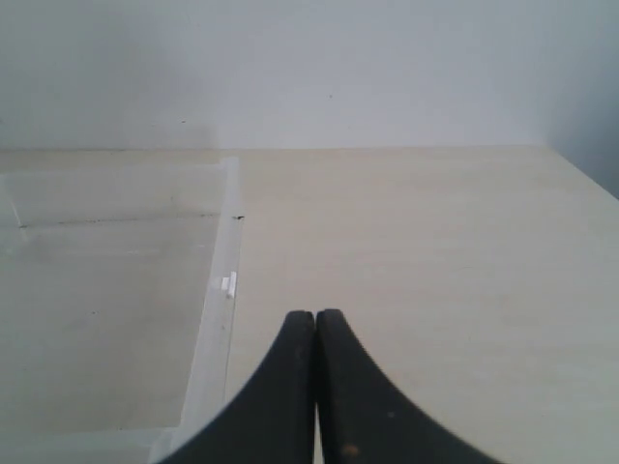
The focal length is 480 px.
foreground pick, pixel (617, 80) vs pixel (360, 425): Pixel (360, 425)
depth reading for pixel (172, 201): 51.0 centimetres
pixel (278, 375) compared to pixel (234, 186), nearer: Pixel (278, 375)
pixel (308, 209) camera range: 54.1 centimetres
spatial distance pixel (278, 375) to pixel (360, 425): 2.1 centimetres
